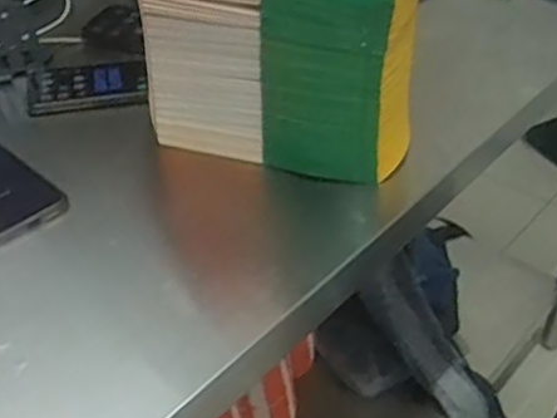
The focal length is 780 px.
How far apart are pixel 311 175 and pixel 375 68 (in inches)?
5.26

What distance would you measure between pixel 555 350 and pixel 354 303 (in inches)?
19.71

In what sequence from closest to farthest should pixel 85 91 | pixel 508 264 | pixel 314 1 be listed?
1. pixel 314 1
2. pixel 85 91
3. pixel 508 264

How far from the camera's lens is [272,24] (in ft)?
2.000

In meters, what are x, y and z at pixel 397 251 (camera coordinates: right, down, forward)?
(0.197, 0.071, 1.305)

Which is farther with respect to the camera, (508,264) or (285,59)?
(508,264)

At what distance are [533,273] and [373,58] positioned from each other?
1115 millimetres

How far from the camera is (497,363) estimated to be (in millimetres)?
1493

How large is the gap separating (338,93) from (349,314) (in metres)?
0.727

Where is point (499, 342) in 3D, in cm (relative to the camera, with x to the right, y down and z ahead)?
(42.2, 25.3, 150.5)

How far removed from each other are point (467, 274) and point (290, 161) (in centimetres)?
91.5

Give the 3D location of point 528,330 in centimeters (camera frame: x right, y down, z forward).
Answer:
(48.7, 23.6, 153.6)

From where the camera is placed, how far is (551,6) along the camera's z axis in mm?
934

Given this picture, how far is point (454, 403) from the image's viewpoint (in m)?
1.284

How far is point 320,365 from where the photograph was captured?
4.301 ft

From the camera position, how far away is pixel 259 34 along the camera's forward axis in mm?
622

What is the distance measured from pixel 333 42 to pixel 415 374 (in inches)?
32.35

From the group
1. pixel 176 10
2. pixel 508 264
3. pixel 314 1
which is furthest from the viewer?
pixel 508 264

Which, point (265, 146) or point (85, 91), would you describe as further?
point (85, 91)

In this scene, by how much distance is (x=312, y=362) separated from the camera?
131.2cm

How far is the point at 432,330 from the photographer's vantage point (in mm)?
1298

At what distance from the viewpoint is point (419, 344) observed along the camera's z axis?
1.285 metres
